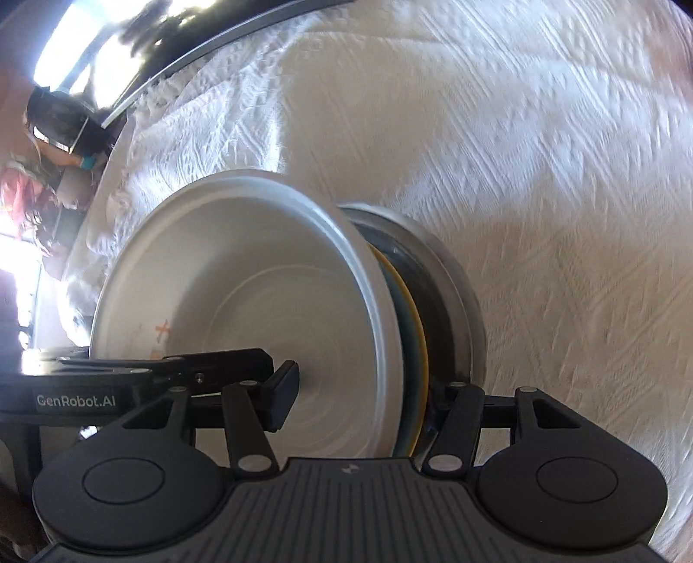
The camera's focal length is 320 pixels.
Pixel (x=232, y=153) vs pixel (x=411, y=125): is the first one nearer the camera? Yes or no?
no
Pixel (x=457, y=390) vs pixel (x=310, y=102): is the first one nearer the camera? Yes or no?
yes
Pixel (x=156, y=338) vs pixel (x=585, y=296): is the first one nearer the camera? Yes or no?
yes
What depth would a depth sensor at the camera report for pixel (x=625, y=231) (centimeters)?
14.9 cm
